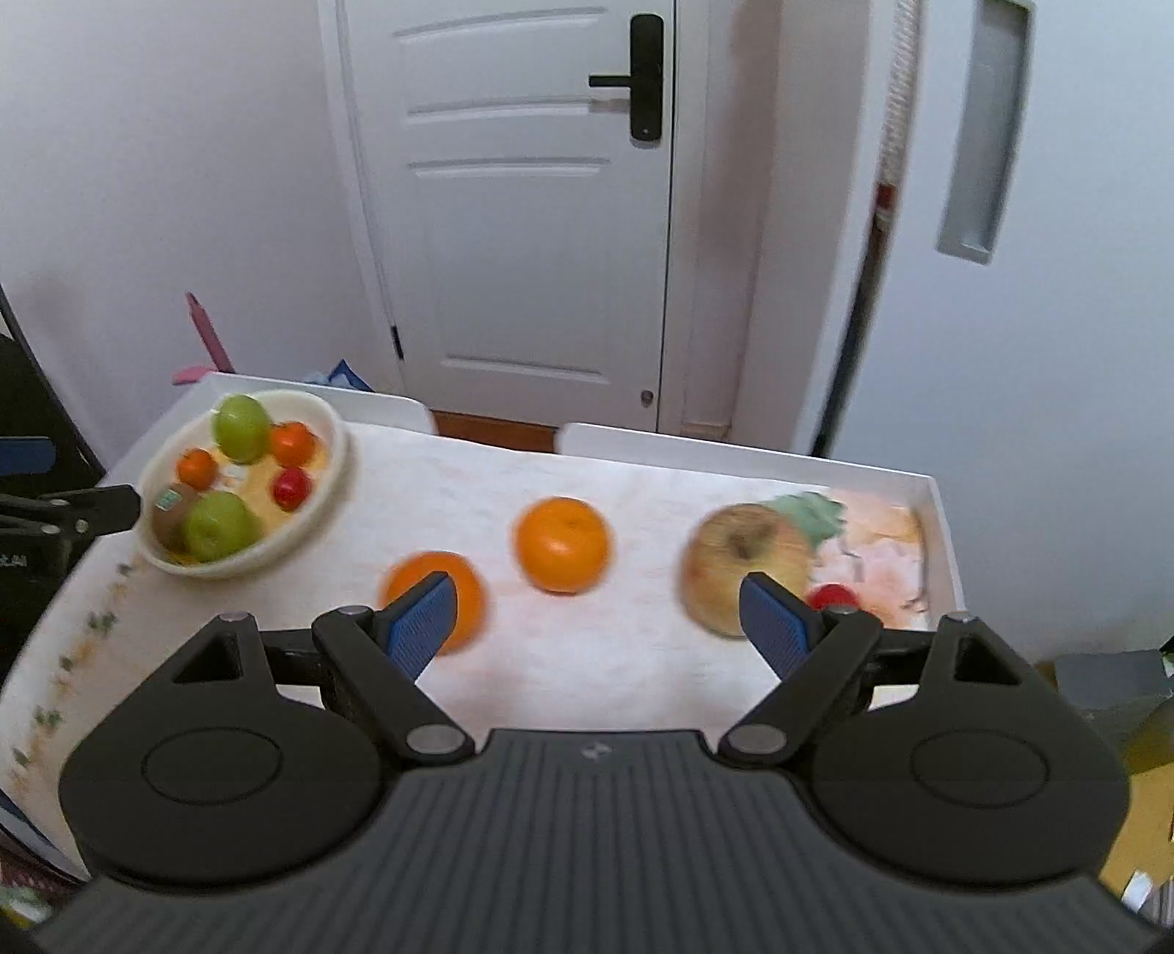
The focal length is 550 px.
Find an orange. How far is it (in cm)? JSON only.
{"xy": [560, 538], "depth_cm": 30.7}
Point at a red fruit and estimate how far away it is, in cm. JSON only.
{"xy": [291, 485], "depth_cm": 35.7}
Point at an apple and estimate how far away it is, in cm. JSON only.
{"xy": [221, 525], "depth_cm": 30.2}
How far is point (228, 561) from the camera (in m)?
0.294
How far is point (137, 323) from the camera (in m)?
0.703
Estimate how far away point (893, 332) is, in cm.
35.3
